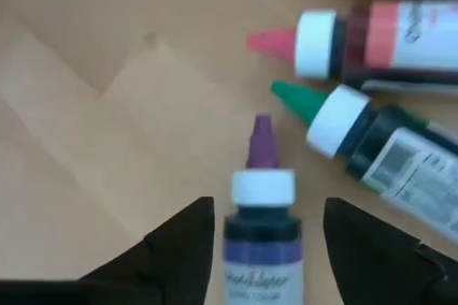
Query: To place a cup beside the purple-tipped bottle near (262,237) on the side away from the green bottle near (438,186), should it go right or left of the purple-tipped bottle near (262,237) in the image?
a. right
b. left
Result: b. left
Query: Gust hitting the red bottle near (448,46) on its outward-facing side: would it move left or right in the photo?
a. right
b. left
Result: b. left
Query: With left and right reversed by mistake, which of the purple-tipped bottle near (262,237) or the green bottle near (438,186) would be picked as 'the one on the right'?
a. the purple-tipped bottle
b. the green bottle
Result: a. the purple-tipped bottle
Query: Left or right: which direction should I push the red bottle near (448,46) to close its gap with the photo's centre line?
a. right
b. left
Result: b. left
